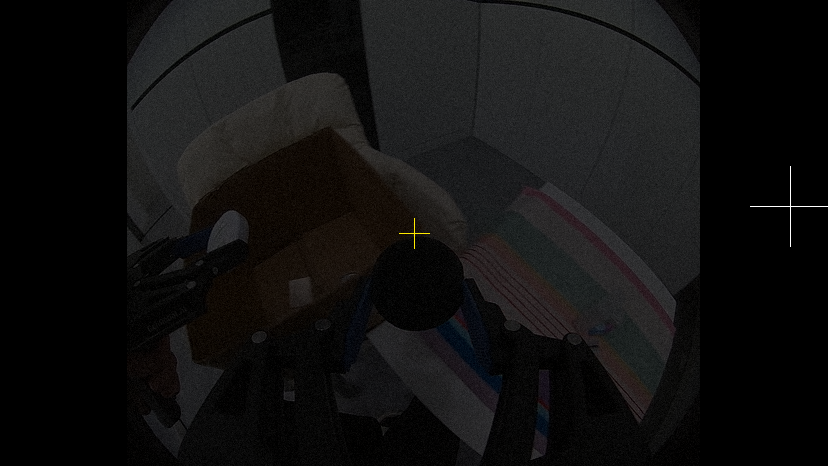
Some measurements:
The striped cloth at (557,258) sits fourteen inches from the camera.
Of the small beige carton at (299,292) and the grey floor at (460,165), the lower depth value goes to the small beige carton.
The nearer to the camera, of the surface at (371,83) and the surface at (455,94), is the surface at (371,83).
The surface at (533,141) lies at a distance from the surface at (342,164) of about forty-six inches.
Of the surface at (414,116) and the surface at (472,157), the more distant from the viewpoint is the surface at (472,157).
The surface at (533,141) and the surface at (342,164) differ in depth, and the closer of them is the surface at (342,164).
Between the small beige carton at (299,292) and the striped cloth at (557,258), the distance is eighteen inches.
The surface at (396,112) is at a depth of forty-two inches.
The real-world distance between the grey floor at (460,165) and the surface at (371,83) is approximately twenty-eight inches.
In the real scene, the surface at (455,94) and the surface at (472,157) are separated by seventeen inches, point to point.
